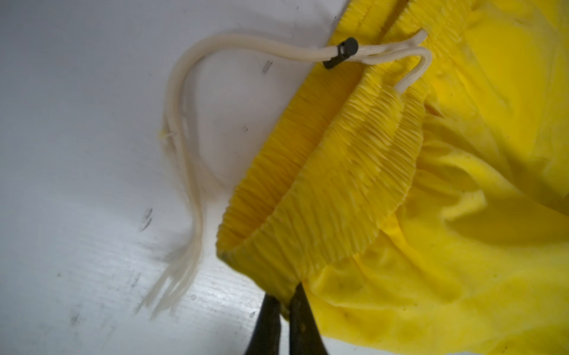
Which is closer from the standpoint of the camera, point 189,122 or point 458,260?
point 189,122

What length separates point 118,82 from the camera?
0.099 m

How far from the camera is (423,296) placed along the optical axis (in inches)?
5.58

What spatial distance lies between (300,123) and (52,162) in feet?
0.410

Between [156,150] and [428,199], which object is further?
[428,199]

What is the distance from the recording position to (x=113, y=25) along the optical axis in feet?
0.313

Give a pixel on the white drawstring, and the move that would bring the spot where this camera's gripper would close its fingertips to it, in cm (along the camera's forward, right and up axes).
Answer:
(179, 130), offset (1.6, -5.7, 7.3)

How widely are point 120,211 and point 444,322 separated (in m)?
0.241

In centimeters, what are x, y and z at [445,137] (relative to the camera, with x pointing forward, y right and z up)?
(14.7, 11.9, 2.5)

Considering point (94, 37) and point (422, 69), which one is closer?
point (94, 37)

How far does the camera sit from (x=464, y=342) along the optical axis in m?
0.173

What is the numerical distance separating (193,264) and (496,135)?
0.241m

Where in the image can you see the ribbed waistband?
(323, 200)

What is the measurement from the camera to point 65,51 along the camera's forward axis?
0.091 metres

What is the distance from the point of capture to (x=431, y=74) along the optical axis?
14.0cm

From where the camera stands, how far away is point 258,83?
4.77 inches

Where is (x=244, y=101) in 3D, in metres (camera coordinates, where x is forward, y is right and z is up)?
(0.120, -0.024, 0.040)

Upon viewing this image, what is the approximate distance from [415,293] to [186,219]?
15.9 cm

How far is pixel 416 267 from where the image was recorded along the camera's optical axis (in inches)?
5.41
